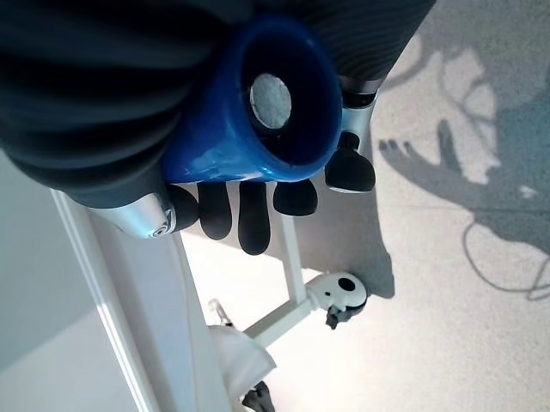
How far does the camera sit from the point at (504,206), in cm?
Close to 39.8 centimeters.
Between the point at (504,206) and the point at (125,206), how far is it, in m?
Estimated: 0.509 meters.
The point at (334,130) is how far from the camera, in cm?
It's about 6.5 centimeters away.
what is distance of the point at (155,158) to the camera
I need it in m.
Close to 0.070 meters.
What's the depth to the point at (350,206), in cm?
That's 56.4 centimeters.
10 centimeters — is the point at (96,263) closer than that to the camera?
No.
